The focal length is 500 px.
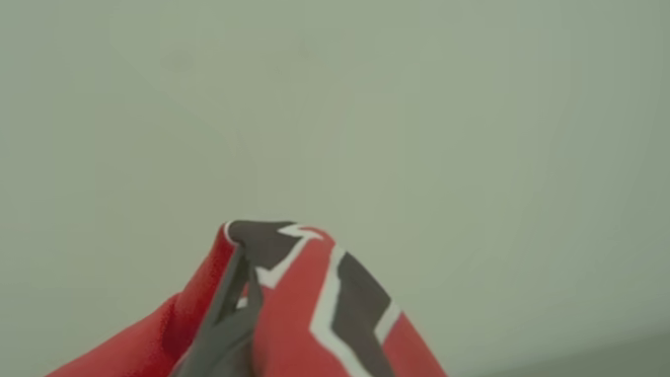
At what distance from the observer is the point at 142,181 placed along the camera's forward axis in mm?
451

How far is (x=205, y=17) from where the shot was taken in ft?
1.457

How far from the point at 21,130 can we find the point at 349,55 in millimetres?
303

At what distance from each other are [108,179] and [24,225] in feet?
0.283

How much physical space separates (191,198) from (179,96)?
0.310 ft

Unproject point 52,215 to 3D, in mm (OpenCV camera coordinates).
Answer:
(-259, 23, 429)

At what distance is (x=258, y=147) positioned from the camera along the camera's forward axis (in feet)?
1.573

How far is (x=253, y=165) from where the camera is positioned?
0.480m

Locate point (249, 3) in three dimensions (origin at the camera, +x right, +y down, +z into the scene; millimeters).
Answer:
(-78, -165, 454)

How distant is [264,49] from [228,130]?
81mm

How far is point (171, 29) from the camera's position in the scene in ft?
1.433

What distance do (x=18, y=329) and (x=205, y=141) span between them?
0.838 ft

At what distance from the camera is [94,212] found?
0.441 meters

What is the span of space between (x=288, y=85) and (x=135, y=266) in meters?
0.229

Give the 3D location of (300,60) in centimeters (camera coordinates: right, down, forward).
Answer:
(-3.4, -12.0, 47.7)

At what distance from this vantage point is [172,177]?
0.460m

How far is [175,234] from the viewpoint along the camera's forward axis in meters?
0.470

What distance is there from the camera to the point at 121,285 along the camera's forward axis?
46.0 centimetres
